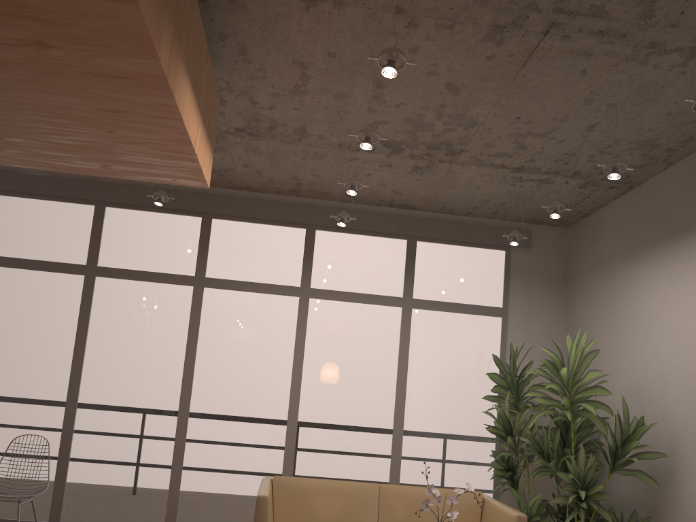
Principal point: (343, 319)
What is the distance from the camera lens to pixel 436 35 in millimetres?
3191

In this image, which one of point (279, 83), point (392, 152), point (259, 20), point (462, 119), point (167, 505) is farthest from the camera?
point (167, 505)

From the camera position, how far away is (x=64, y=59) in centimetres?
227

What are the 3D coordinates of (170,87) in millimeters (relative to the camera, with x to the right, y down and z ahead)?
(-696, -936, 2422)

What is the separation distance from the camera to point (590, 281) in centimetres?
563

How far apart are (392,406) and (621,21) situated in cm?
378

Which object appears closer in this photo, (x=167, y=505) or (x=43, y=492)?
(x=43, y=492)

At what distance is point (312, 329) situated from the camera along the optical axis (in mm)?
5827

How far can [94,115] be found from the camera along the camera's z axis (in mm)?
2739

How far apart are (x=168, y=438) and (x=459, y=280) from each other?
3.20 m

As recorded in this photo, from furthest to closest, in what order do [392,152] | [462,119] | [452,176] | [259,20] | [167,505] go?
[167,505]
[452,176]
[392,152]
[462,119]
[259,20]

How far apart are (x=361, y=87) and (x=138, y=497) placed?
4.06 meters

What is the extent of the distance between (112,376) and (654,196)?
4926mm

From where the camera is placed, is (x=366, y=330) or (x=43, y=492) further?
(x=366, y=330)

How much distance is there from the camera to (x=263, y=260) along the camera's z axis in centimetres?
587

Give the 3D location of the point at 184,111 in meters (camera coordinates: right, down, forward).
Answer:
(-0.72, -0.94, 2.71)

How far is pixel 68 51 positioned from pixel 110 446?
411 centimetres

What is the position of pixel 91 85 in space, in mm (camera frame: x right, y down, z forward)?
(-1032, -958, 2455)

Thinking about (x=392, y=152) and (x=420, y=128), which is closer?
(x=420, y=128)

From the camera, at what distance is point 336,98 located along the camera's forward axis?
13.0 feet

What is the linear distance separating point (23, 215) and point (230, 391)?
259 centimetres

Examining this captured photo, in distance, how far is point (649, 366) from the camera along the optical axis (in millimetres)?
4573

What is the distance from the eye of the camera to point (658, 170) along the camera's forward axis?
15.2 feet
